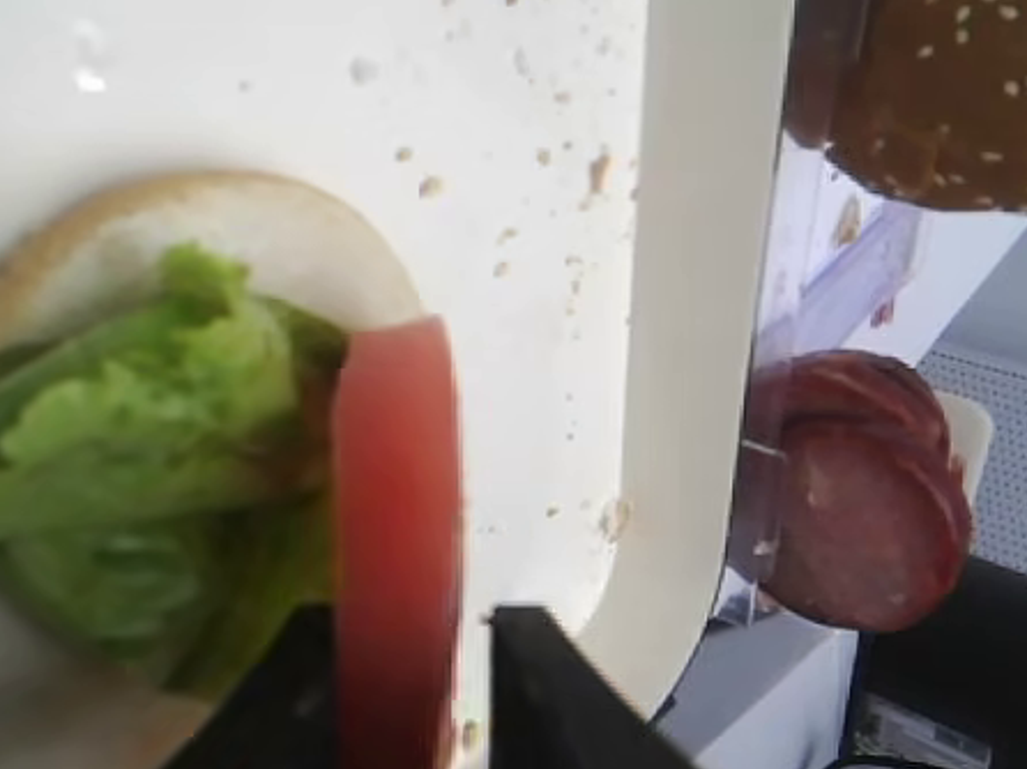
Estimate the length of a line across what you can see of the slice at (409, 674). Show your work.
Physical span ~ 1.1 cm
Opposite edges: (336, 674), (455, 674)
Span in the image = 455 - 336 = 119 px
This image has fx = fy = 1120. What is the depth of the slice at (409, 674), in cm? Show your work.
Depth = focal length * physical span / span in the image = 1120 * 1.1 / 119 = 10.4 cm
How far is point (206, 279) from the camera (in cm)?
10.9
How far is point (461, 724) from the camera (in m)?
0.243
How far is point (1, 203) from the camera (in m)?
0.114
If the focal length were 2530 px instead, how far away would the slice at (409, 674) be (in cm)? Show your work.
Depth = focal length * physical span / span in the image = 2530 * 1.1 / 119 = 23.4 cm
